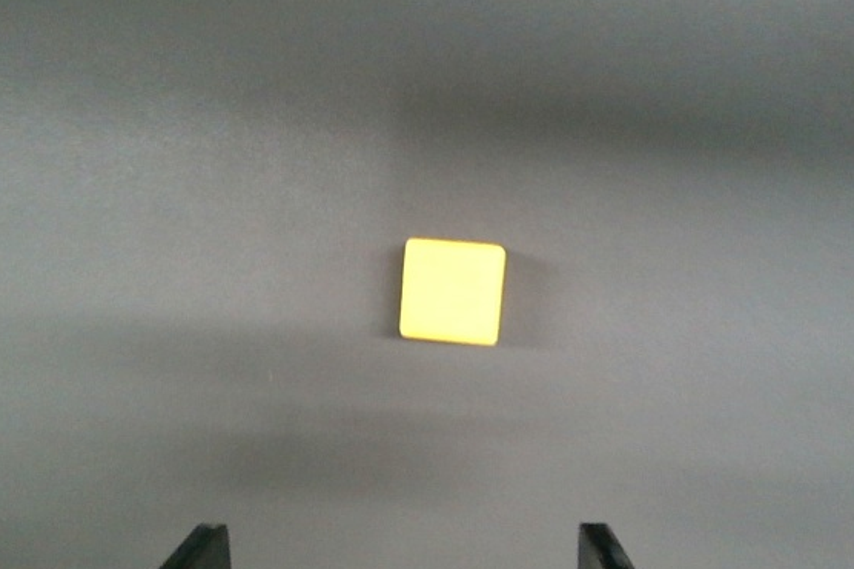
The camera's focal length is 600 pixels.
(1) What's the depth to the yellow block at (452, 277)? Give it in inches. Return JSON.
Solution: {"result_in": 11.8}
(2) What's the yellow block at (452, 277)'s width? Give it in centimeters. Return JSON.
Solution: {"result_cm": 5.0}
